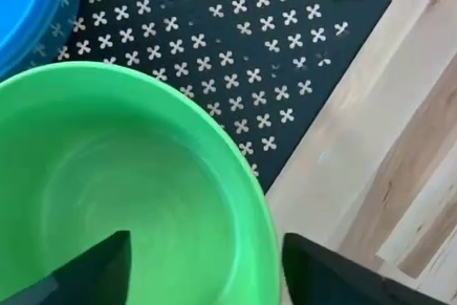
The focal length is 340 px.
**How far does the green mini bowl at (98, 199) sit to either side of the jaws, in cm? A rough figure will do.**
Left by 5 cm.

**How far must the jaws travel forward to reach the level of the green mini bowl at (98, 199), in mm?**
About 57 mm.

